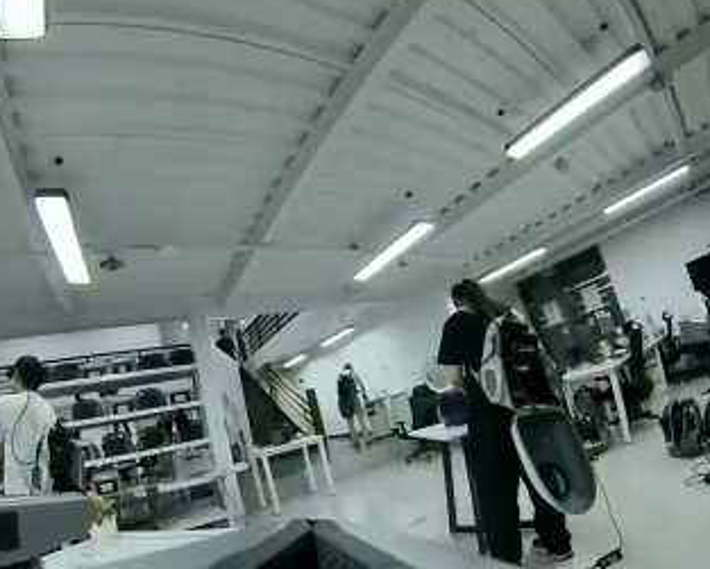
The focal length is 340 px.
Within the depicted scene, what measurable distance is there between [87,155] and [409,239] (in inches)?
110.09

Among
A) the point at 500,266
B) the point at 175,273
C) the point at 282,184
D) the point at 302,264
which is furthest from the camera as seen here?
the point at 500,266

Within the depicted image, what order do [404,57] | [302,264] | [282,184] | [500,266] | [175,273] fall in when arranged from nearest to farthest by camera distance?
[404,57], [282,184], [175,273], [302,264], [500,266]

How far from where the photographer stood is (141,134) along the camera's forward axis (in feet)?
6.220

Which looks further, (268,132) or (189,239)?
(189,239)

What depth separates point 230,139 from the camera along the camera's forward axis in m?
2.230

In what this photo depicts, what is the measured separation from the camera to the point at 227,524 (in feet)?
9.577

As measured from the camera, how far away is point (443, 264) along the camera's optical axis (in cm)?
507.0

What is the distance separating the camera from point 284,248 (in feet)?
12.108

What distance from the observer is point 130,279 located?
3321 millimetres

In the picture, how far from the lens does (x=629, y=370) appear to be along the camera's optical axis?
118.88 inches

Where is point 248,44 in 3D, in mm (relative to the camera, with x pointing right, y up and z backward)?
(-528, 1313, -1656)

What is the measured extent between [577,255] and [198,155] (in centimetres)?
502.4

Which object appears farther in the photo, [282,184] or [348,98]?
[282,184]

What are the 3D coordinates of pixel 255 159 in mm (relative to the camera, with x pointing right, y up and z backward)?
(-725, 953, -2496)

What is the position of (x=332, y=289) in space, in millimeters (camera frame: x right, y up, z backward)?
(-336, -60, -5126)

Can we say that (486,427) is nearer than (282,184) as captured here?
Yes

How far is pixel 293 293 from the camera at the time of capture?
4.856 meters

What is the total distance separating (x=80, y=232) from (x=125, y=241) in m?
0.428

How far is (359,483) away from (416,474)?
729mm

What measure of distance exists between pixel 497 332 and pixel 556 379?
0.380 meters

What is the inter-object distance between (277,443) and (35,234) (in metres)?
3.246

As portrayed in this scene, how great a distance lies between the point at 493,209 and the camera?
416.3cm
